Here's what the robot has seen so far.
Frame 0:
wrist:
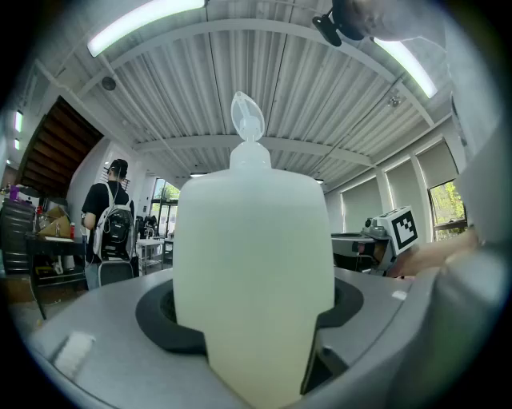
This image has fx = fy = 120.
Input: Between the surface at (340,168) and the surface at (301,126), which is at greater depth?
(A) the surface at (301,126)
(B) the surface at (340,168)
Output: B
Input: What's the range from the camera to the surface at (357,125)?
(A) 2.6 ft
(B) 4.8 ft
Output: B
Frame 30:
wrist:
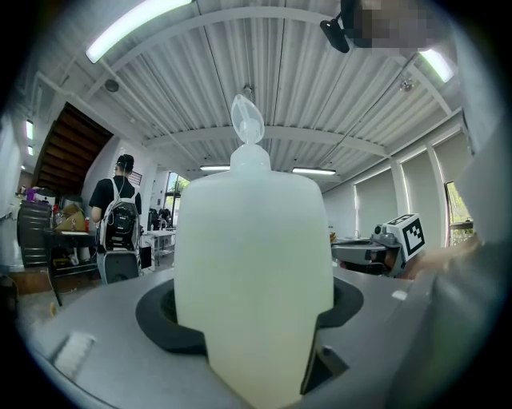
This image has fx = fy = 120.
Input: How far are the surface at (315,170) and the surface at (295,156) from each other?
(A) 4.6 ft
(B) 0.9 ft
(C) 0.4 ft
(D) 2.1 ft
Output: D
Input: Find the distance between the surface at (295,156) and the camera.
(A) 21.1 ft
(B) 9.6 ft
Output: B
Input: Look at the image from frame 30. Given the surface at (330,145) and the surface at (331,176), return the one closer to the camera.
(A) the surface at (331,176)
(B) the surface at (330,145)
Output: B
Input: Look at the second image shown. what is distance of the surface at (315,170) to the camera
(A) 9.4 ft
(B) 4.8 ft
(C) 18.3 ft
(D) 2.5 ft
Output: A
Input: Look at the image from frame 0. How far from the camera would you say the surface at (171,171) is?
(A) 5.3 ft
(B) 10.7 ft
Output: B
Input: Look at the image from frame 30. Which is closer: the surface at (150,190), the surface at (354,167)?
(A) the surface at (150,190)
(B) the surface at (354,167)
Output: A
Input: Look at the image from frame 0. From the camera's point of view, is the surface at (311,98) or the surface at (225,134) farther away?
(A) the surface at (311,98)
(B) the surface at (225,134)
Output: B
